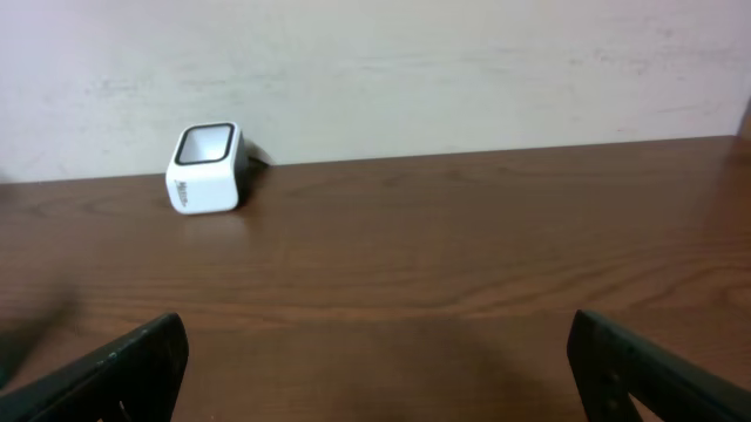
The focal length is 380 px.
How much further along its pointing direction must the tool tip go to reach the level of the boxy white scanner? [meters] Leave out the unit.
0.386
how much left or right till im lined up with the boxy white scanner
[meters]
0.212 left
